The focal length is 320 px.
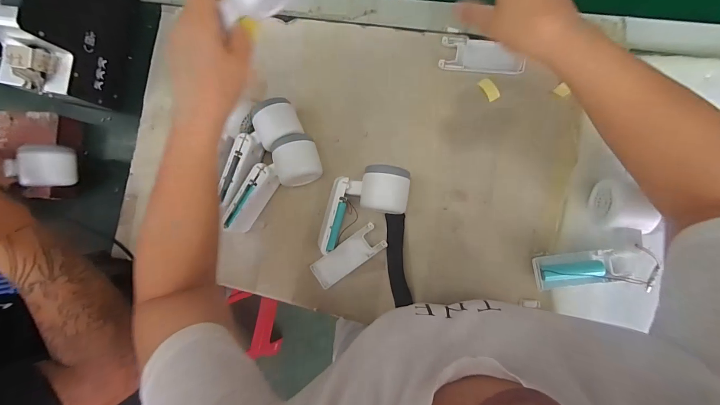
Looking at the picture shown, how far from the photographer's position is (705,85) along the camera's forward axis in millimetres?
368

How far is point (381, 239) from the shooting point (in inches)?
16.69

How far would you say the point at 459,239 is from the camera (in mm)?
411

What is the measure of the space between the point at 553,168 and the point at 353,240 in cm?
27.0

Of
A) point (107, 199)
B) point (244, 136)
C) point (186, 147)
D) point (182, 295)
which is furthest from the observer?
point (107, 199)

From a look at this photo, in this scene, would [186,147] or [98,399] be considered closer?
[186,147]

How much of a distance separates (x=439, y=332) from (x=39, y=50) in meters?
0.619

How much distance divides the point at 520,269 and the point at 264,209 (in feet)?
1.160

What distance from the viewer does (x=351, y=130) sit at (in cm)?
44.7

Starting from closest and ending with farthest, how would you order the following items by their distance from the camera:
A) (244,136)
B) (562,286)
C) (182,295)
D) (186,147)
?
(186,147), (182,295), (562,286), (244,136)

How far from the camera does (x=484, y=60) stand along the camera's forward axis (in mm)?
408

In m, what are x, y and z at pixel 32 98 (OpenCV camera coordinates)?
(-0.542, -0.172, 0.523)

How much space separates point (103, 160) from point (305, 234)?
0.394 m

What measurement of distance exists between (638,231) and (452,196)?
19.4cm

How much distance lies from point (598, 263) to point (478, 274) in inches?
5.16

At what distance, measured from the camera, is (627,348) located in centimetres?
22.2

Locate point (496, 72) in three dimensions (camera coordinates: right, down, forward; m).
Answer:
(0.175, -0.167, 0.406)

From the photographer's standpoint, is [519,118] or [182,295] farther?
[519,118]

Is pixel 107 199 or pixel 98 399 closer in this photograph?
pixel 98 399

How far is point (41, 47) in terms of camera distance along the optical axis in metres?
0.433

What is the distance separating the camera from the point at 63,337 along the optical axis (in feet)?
1.203

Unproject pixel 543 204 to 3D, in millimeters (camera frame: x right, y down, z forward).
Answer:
(230, 2, 398)

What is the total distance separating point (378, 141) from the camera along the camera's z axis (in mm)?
444
